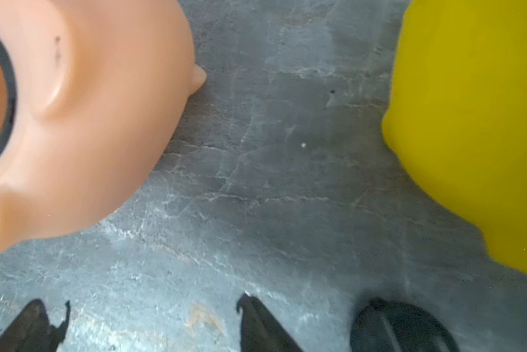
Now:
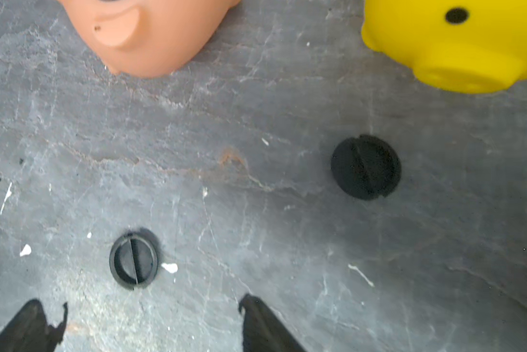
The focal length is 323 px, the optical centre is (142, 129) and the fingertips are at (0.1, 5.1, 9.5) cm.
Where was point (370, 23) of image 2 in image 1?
[401, 151]
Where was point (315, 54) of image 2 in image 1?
[314, 161]
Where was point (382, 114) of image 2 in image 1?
[423, 260]
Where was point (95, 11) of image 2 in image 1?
out of view
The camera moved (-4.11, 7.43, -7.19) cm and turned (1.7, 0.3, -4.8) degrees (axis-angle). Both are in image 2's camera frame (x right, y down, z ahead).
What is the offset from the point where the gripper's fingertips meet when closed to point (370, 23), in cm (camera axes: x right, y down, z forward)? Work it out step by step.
Match in image 1: (401, 151)
Lens distortion: small
Without the rotation = (401, 151) rotated by (-1.7, -0.3, 4.8) degrees = (396, 182)
Parallax in y = 182 - 23 = 159 px
Pixels from centre = 182 - 129 = 53 px
Depth = (focal length · move down - pixels from centre · move ahead) / parallax = (323 · 7.43 - 53 · (-7.19)) / 159 = (2399.89 - (-381.07)) / 159 = 2780.96 / 159 = 17.5 cm
Right of the camera ≈ 12.4 cm
Down from the camera ≈ -5.4 cm
Offset = (right, down, depth) - fingertips = (12.4, -5.4, 17.5) - (0.1, 5.1, 9.5) = (12.3, -10.5, 8.0) cm
Is that point where the fingertips would close? no
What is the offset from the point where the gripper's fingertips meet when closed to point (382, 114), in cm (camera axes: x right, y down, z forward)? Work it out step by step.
Match in image 1: (423, 260)
Lens distortion: small
Without the rotation = (423, 260) rotated by (-1.7, -0.3, 4.8) degrees = (411, 294)
Parallax in y = 294 - 114 = 180 px
Pixels from centre = 294 - 129 = 165 px
Depth = (focal length · move down - pixels from centre · move ahead) / parallax = (323 · 7.43 - 165 · (-7.19)) / 180 = (2399.89 - (-1186.35)) / 180 = 3586.24 / 180 = 19.9 cm
Right of the camera = (x - centre x) · depth / focal length = (382 - 142) · 19.9 / 323 = 14.8 cm
Down from the camera = (y - centre y) · depth / focal length = (114 - 129) · 19.9 / 323 = -0.9 cm
Offset = (right, down, depth) - fingertips = (14.8, -0.9, 19.9) - (0.1, 5.1, 9.5) = (14.7, -6.0, 10.4) cm
Is that point where the fingertips would close? no
